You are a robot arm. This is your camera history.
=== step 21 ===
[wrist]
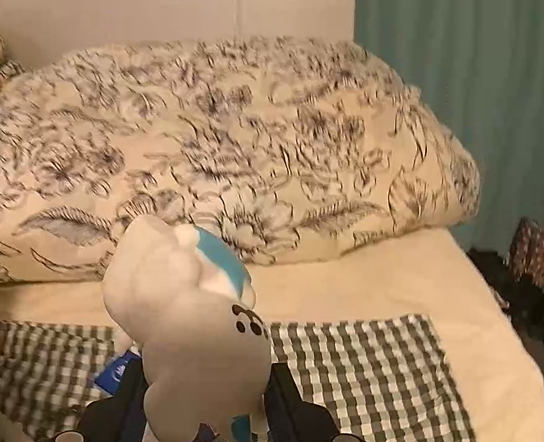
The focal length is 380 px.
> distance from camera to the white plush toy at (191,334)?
3.7 inches
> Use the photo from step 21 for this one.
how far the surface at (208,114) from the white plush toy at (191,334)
21.7 inches
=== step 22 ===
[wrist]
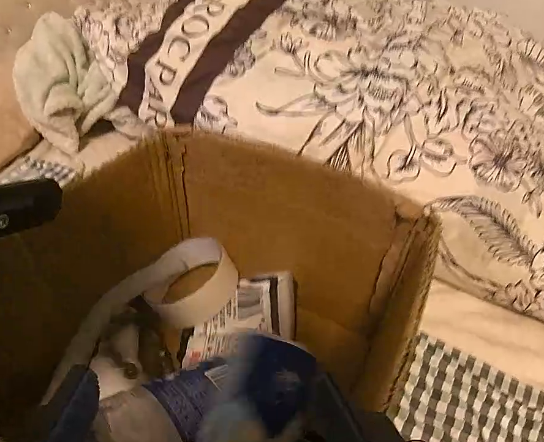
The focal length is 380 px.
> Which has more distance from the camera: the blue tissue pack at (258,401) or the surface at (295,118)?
the surface at (295,118)
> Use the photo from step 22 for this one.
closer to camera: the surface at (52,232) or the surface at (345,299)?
the surface at (52,232)
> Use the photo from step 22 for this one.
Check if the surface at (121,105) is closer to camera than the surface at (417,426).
no
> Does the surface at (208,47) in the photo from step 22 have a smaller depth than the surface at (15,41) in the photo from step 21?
yes
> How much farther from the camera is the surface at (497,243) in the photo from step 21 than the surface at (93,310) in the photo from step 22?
49.1 inches
